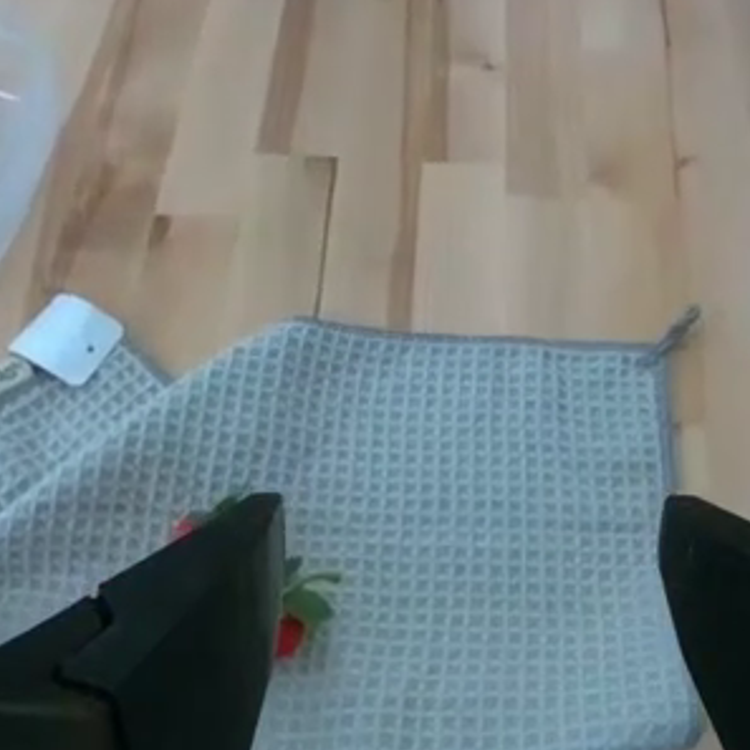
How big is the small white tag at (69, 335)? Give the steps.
True size ≈ 3.4 cm
Edges: (47, 370), (90, 304)
Size in pixels = √((90 - 47)² + (370 - 304)²) = 79 px
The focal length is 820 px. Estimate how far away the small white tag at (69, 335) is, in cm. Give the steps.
Distance from the camera = focal length · true size / size in pixels = 820 · 3.4 / 79 = 35.3 cm
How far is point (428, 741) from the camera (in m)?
0.28
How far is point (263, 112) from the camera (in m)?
0.44
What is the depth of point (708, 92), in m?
0.45
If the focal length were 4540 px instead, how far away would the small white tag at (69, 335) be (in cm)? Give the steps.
Distance from the camera = focal length · true size / size in pixels = 4540 · 3.4 / 79 = 195.4 cm
